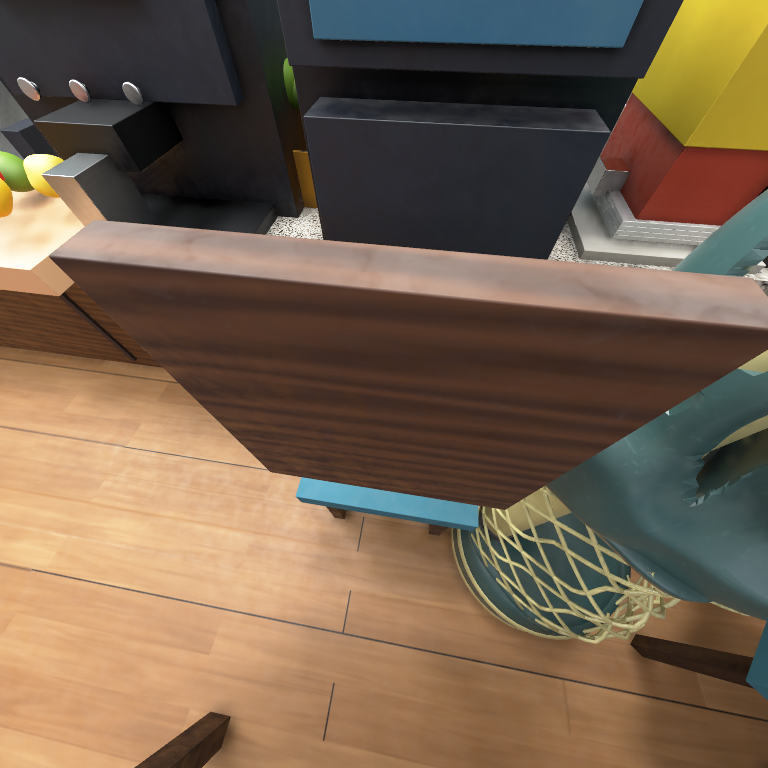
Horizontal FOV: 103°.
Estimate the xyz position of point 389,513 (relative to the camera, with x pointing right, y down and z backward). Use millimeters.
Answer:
(15, 353, -823)

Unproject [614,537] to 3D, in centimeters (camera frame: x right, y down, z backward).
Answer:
(35.5, 23.7, -46.6)

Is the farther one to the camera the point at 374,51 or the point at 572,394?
the point at 374,51

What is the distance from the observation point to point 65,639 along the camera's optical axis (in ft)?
3.510

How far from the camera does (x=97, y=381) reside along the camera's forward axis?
5.503ft

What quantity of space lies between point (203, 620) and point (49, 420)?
1329mm

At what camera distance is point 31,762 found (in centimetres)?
91.2

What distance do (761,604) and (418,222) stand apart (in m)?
0.742

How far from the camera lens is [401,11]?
391mm

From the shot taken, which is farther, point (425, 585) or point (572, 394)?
point (425, 585)

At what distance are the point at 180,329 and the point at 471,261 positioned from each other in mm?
245

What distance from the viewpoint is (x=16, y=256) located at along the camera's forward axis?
64.7 centimetres

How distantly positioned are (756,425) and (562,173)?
0.438 m

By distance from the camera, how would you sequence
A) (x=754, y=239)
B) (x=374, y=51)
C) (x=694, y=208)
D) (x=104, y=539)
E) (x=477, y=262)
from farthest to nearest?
(x=104, y=539), (x=694, y=208), (x=374, y=51), (x=754, y=239), (x=477, y=262)

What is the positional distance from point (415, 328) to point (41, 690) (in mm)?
1747

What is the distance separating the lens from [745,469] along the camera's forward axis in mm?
357

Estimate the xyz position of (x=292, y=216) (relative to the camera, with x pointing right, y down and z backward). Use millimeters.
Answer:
(-260, -476, -858)

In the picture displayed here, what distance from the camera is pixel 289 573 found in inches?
46.33

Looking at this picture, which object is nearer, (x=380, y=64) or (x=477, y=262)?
(x=477, y=262)

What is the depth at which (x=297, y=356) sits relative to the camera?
26.7 cm

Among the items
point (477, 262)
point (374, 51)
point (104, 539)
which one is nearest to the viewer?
point (477, 262)

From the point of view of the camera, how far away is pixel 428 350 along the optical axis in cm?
23.3

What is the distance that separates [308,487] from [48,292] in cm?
75.1
